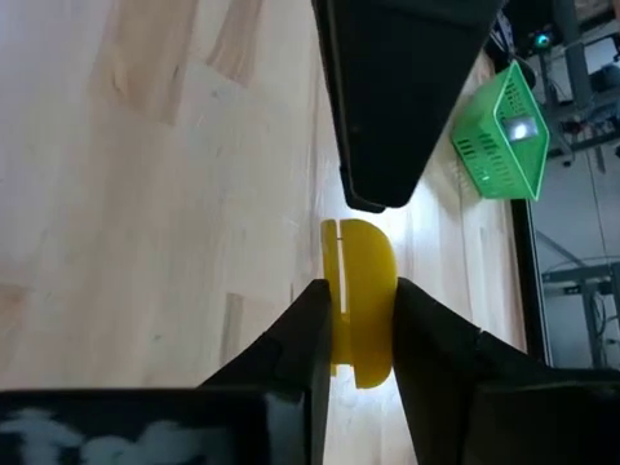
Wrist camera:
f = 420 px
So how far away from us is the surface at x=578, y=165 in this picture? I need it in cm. Estimated at 367.9 cm.
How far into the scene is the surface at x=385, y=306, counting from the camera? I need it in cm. I'd say 9.4 cm.
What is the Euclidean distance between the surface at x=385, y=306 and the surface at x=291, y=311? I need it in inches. I'd say 0.9 in.
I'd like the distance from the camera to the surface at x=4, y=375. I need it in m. Somewhere near 0.156 m.
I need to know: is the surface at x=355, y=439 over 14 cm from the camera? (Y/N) Y
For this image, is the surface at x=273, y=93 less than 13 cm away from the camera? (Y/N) N
